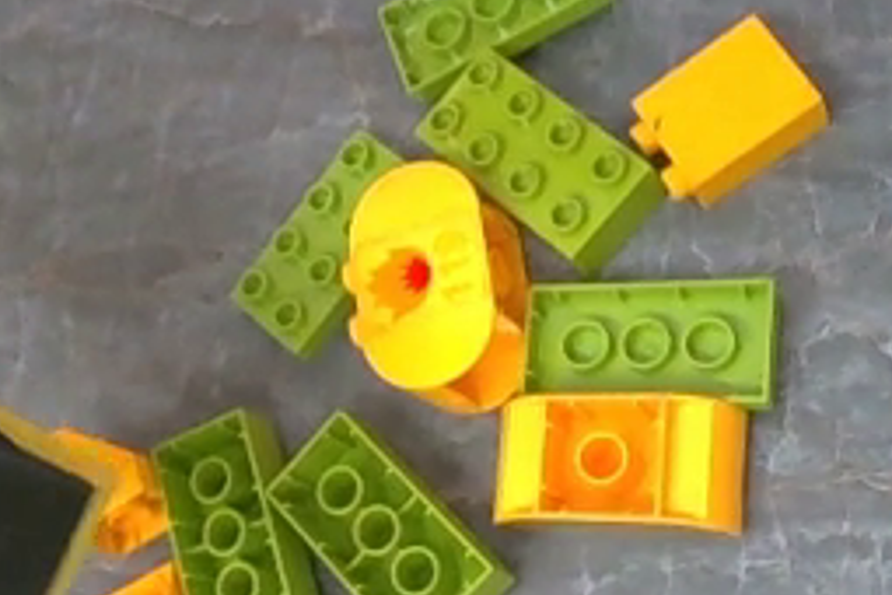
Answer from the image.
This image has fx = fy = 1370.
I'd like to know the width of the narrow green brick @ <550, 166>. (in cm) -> 3.1 cm.
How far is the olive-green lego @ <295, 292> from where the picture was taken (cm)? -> 40.3 cm.
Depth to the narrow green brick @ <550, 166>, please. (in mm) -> 364 mm.
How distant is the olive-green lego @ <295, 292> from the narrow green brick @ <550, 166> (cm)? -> 8.4 cm.
